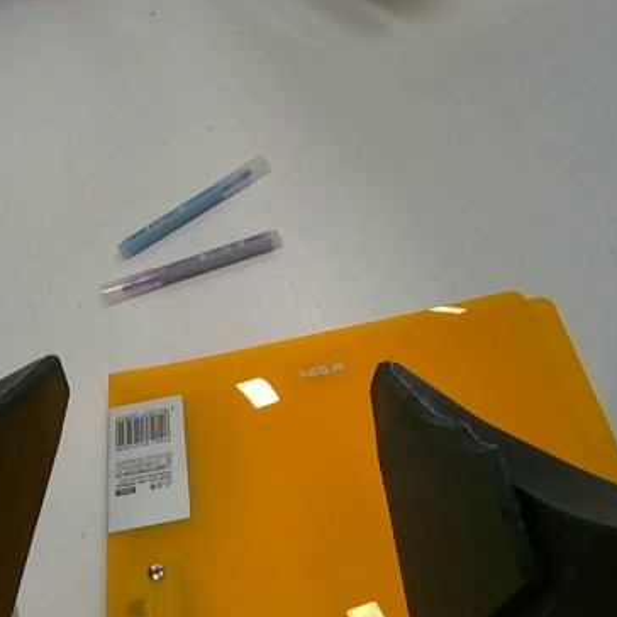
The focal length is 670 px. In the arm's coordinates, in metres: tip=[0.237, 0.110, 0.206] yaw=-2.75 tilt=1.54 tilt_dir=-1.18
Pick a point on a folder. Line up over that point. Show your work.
Folder: pixel (265, 595)
Spot straight below the gripper: (319, 593)
Error right in the image ~ -0.024 m
Error up in the image ~ 0.000 m
Image right, in the arm's axes = (cos(yaw), sin(yaw)) = (cos(-2.75), sin(-2.75)) = (-0.924, -0.382)
Image up, in the arm's axes = (-sin(yaw), cos(yaw)) = (0.382, -0.924)
Move = error right * image right + error up * image up = -0.024 * (-0.924, -0.382) + 0.000 * (0.382, -0.924) = (0.022, 0.009) m
Goal = tip + move = (0.237, 0.110) + (0.022, 0.009) = (0.259, 0.119) m
Distance to move = sqrt(0.022**2 + 0.009**2) = 0.024 m
Lined up before the move (within 0.02 m)? 0.024 >= 0.02, so no
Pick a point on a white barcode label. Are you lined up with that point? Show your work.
White barcode label: pixel (148, 455)
Spot straight below the gripper: (319, 593)
Error right in the image ~ -0.084 m
Error up in the image ~ 0.072 m
Image right, in the arm's axes = (cos(yaw), sin(yaw)) = (cos(-2.75), sin(-2.75)) = (-0.924, -0.382)
Image up, in the arm's axes = (-sin(yaw), cos(yaw)) = (0.382, -0.924)
Move = error right * image right + error up * image up = -0.084 * (-0.924, -0.382) + 0.072 * (0.382, -0.924) = (0.105, -0.034) m
Goal = tip + move = (0.237, 0.110) + (0.105, -0.034) = (0.342, 0.076) m
Distance to move = sqrt(0.105**2 + (-0.034)**2) = 0.110 m
Lined up (within 0.02 m)? 0.110 >= 0.02, so no
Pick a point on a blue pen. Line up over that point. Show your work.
Blue pen: pixel (256, 168)
Spot straight below the gripper: (319, 593)
Error right in the image ~ -0.026 m
Error up in the image ~ 0.286 m
Image right, in the arm's axes = (cos(yaw), sin(yaw)) = (cos(-2.75), sin(-2.75)) = (-0.924, -0.382)
Image up, in the arm's axes = (-sin(yaw), cos(yaw)) = (0.382, -0.924)
Move = error right * image right + error up * image up = -0.026 * (-0.924, -0.382) + 0.286 * (0.382, -0.924) = (0.133, -0.254) m
Goal = tip + move = (0.237, 0.110) + (0.133, -0.254) = (0.370, -0.144) m
Distance to move = sqrt(0.133**2 + (-0.254)**2) = 0.287 m
Lined up before the move (within 0.02 m)? 0.287 >= 0.02, so no
